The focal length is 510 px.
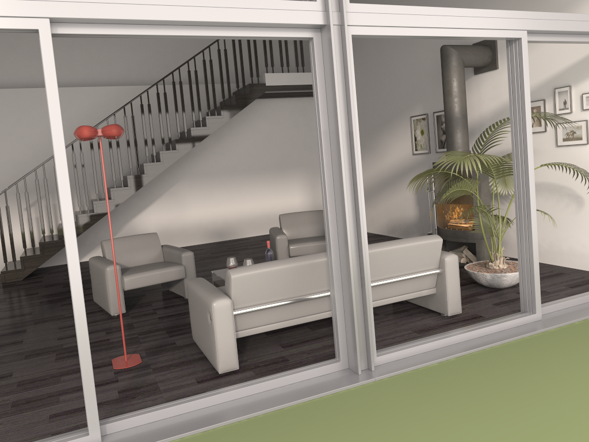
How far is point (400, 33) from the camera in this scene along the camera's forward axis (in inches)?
131

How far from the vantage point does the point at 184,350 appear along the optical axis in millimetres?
4039

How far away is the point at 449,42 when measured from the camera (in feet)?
22.4

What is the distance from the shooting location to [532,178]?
386 centimetres

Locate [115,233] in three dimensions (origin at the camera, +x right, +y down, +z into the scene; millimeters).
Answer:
(-3189, 571, 9072)

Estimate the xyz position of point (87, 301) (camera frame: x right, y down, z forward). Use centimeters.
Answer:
(-240, 117, 592)

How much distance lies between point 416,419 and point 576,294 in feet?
7.87

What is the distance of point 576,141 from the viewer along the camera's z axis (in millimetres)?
5266

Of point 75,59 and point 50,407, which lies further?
point 75,59

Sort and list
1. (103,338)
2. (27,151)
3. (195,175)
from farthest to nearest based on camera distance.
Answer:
(195,175) → (27,151) → (103,338)

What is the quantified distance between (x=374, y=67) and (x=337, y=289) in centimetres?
600

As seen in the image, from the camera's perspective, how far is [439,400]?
2.87 m

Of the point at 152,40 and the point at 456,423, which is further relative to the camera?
the point at 152,40

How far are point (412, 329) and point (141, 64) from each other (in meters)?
8.15

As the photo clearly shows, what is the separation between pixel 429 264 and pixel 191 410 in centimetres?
221

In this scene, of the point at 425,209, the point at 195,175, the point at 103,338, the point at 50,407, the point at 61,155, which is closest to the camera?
the point at 61,155

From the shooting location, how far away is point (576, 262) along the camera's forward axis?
17.8 feet

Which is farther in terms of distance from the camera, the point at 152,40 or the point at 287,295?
the point at 152,40

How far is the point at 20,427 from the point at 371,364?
214 cm

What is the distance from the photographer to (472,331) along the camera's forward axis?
3674 millimetres

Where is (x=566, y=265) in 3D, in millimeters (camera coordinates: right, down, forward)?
(2966, 700, 5550)

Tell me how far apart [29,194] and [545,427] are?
8340mm

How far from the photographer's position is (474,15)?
3567 mm
